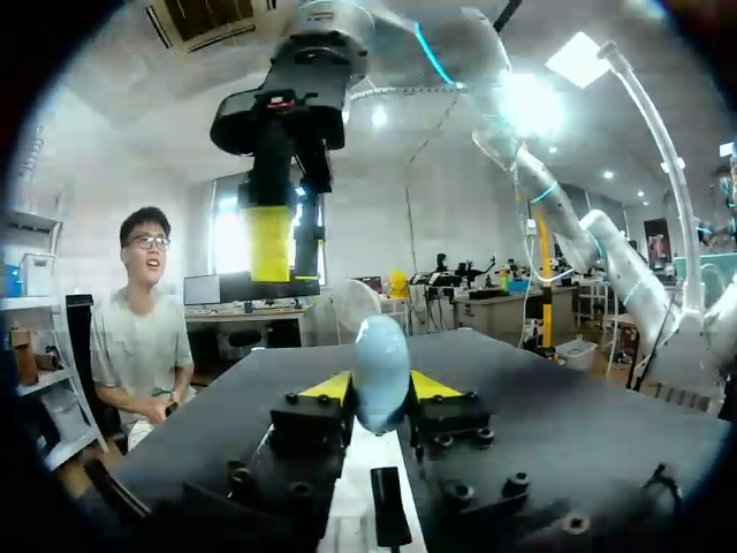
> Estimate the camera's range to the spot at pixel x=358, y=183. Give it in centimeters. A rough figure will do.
278 cm
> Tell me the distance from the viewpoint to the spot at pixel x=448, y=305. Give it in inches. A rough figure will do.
87 in
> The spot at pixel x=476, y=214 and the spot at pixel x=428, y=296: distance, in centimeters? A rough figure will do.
140 cm
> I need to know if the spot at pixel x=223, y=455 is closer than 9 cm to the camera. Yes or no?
no
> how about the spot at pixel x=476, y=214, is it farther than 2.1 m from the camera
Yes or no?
yes
